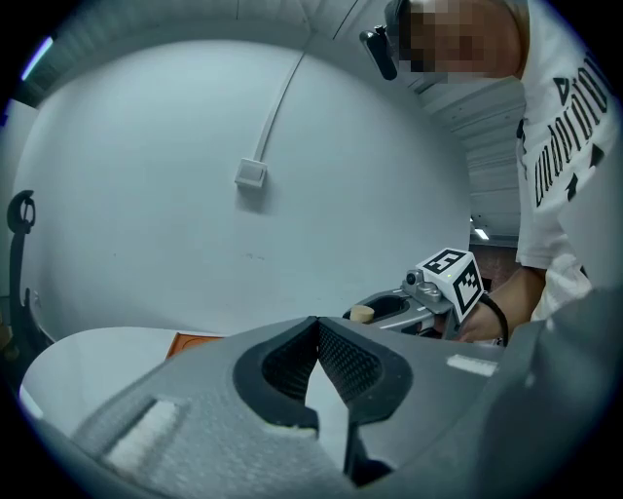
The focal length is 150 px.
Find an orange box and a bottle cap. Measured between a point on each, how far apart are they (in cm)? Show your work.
Orange box: pixel (193, 342), depth ~ 30.4 cm
Bottle cap: pixel (361, 313), depth ~ 16.7 cm
Gap across the image ~ 44.1 cm
Depth gap = 30.4 - 16.7 = 13.7 cm
Total distance = sqrt(gap across the image**2 + depth gap**2) = sqrt(44.1**2 + 13.7**2) = 46.2 cm
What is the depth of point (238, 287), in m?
0.48
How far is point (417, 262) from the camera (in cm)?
79.5
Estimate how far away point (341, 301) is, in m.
0.62
